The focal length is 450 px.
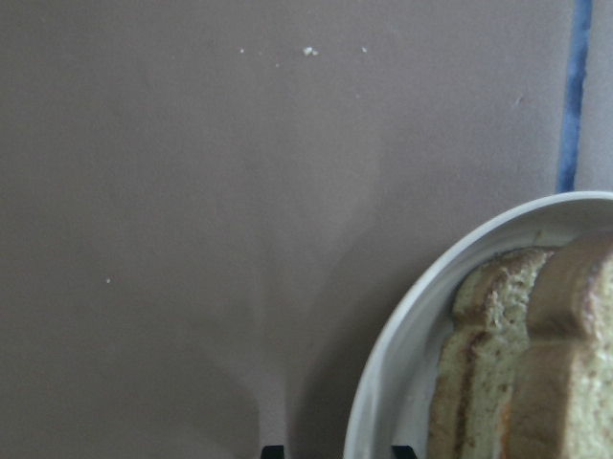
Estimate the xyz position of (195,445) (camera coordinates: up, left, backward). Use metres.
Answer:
(-0.076, 0.040, -0.159)

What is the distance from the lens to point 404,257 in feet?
0.579

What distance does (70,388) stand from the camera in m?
0.150

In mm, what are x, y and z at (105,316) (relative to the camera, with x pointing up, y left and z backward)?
(-29, 69, -152)

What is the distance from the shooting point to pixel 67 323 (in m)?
0.150

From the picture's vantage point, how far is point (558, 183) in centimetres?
19.3

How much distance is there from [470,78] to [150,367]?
0.166 meters

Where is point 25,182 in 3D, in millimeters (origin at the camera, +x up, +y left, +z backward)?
(16, 92, -145)

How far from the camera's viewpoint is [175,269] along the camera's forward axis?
157 millimetres

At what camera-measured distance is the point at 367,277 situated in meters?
0.173

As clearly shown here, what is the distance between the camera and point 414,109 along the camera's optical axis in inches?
6.92

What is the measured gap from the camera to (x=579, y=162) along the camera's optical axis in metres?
0.196

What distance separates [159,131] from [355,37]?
0.081 meters

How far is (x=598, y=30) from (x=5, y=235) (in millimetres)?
249

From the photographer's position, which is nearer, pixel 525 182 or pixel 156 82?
pixel 156 82

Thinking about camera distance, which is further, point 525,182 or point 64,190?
point 525,182

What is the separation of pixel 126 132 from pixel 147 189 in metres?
0.021

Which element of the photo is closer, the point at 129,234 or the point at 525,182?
the point at 129,234

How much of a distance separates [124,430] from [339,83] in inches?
5.78

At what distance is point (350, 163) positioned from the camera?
0.170 metres

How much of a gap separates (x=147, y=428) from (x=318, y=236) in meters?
0.091
